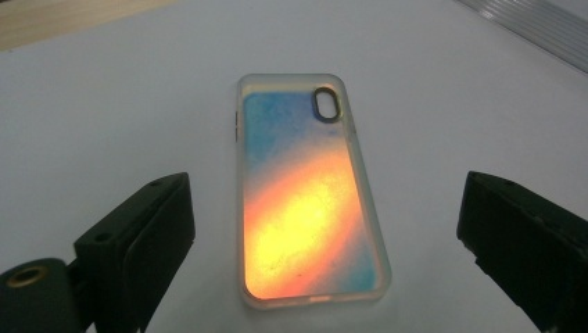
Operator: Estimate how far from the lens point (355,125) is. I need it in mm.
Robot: About 205 millimeters.
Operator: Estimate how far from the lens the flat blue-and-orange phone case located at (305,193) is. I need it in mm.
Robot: About 174 millimeters.
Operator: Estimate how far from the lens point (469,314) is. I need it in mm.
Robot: About 151 millimeters.
